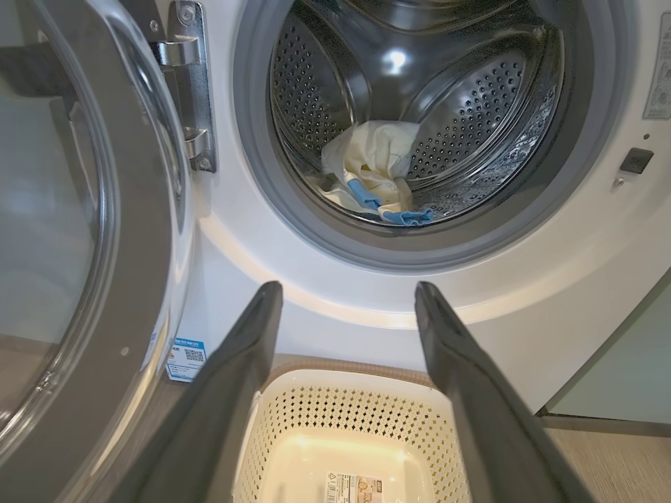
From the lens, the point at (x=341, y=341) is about 0.46 meters away.
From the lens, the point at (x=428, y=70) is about 0.58 meters away.
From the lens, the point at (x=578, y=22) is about 0.24 meters away.
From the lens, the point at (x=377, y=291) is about 0.41 meters away.
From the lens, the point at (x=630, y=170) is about 0.29 meters away.
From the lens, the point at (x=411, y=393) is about 0.48 meters away.
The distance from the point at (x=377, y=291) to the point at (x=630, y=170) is 0.28 meters.
